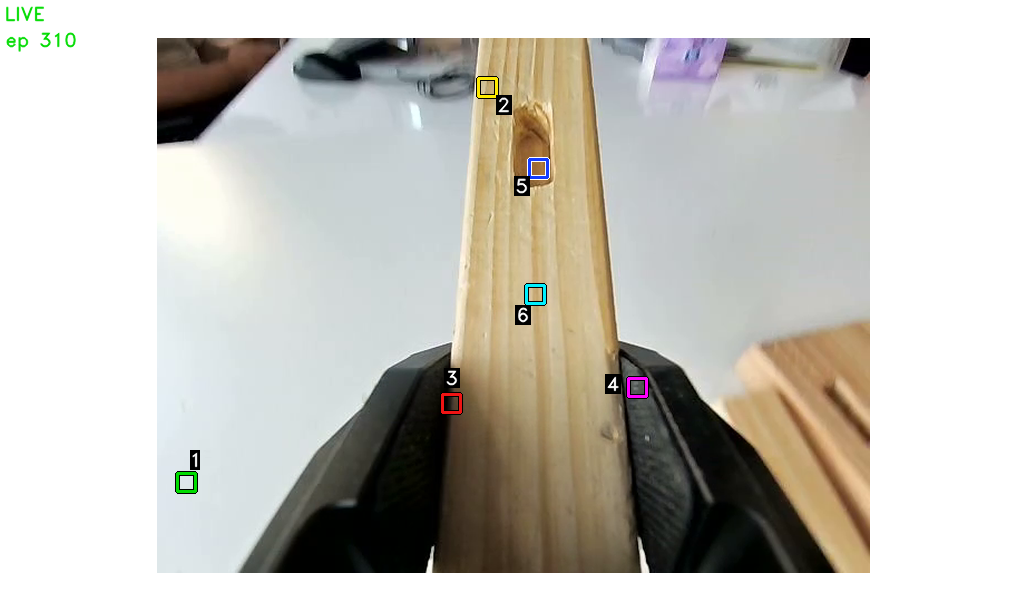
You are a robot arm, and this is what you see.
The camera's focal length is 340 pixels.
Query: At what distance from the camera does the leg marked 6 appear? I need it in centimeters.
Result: 8.7 centimeters
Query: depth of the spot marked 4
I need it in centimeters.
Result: 7.3 centimeters
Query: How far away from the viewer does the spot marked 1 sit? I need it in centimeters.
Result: 16.4 centimeters
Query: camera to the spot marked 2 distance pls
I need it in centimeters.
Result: 11.2 centimeters
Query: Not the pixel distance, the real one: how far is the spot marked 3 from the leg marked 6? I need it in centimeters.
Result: 3.4 centimeters
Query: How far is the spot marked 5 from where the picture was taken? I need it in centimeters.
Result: 10.6 centimeters
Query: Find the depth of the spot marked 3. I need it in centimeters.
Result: 7.8 centimeters
